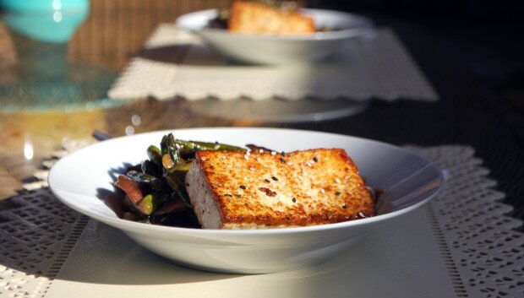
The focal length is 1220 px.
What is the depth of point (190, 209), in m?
0.74
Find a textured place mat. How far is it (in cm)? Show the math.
Location: (301, 82)
Edge pixels: (123, 72), (423, 74)
Apparent size = sqrt((423 - 123)^2 + (74 - 72)^2) = 300 px
Physical size ≈ 31.3 cm
Depth = focal length * physical size / apparent size = 1220 * 31.3 / 300 = 127.3 cm
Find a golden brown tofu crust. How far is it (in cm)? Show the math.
Location: (285, 187)
Edge pixels: (207, 184), (371, 196)
Apparent size = sqrt((371 - 207)^2 + (196 - 184)^2) = 164 px
Physical size ≈ 9.6 cm
Depth = focal length * physical size / apparent size = 1220 * 9.6 / 164 = 71.4 cm
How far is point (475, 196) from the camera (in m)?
0.85
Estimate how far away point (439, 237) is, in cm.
77.1
